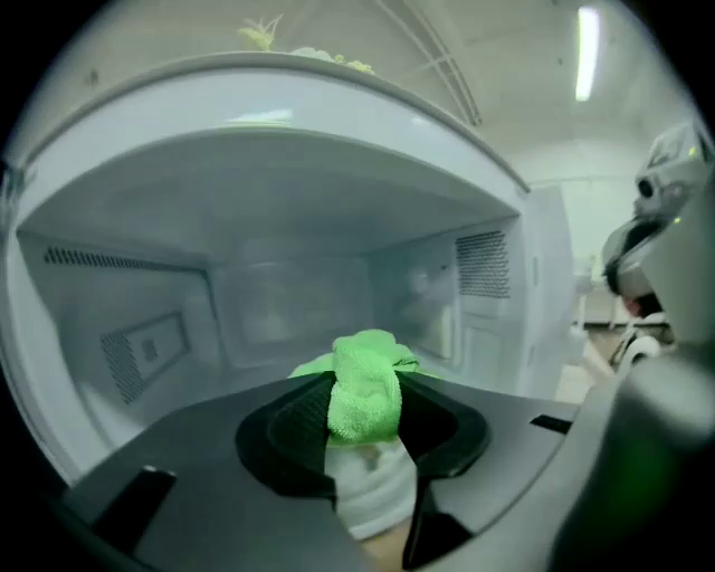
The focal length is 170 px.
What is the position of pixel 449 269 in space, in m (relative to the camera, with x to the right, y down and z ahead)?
(0.096, -0.018, 0.167)

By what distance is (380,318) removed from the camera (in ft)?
1.047

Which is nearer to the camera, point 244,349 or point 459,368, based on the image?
point 459,368

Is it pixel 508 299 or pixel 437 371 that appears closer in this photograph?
pixel 508 299

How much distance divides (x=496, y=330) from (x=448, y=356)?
0.237ft

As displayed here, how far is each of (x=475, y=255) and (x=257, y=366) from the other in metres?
0.346

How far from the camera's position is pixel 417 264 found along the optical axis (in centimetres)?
21.1

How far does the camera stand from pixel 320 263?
29.5cm

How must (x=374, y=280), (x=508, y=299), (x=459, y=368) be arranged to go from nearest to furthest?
(x=508, y=299)
(x=459, y=368)
(x=374, y=280)

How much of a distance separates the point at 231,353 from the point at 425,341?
0.305 meters

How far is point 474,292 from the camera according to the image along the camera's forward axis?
0.144m

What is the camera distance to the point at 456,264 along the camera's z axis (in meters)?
0.158

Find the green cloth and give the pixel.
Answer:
[364, 387]

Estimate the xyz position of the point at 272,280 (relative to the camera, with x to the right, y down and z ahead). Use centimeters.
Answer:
(-14.6, -1.0, 26.4)

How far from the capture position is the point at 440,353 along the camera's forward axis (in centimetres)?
19.0

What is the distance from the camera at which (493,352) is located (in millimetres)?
130

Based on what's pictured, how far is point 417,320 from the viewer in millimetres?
224

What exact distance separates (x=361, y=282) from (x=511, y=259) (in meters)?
0.254
